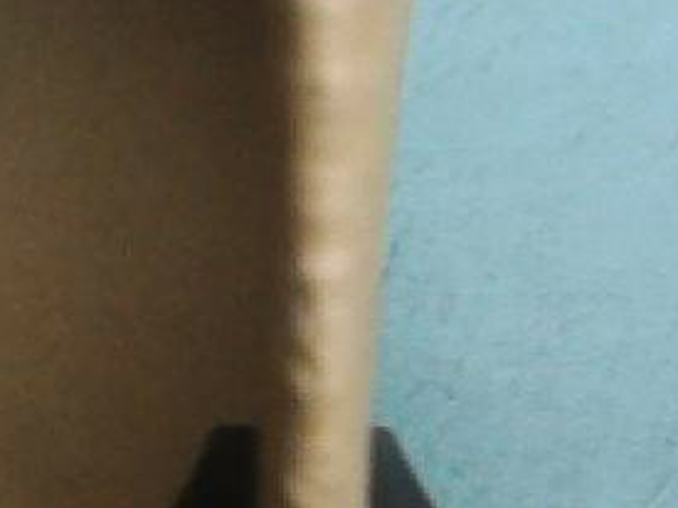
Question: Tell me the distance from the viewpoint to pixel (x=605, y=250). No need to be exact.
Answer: 31 cm

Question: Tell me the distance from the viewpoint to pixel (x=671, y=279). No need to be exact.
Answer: 31 cm

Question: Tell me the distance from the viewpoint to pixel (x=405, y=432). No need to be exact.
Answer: 30 cm

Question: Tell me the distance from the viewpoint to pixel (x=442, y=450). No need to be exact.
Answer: 30 cm

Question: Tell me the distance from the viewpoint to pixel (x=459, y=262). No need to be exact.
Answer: 31 cm

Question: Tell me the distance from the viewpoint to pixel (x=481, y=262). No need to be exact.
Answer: 31 cm

